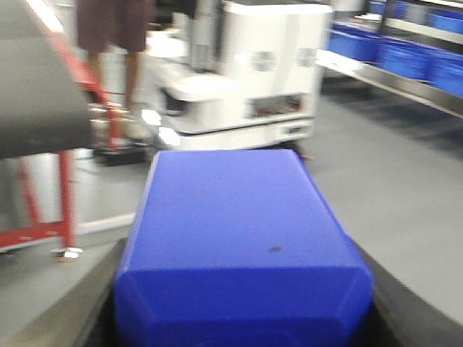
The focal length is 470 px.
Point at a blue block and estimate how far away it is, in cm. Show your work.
Pixel: (243, 279)
Opposite edges: (116, 279), (359, 256)
Size in the image = sqrt((359 - 116)**2 + (279 - 256)**2) = 244 px
Actual size ~ 4.8 cm
Distance from the camera = focal length * actual size / size in the image = 470 * 4.8 / 244 = 9.2 cm
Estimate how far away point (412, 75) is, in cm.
296.3
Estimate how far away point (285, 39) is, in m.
2.02
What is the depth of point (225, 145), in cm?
210.0
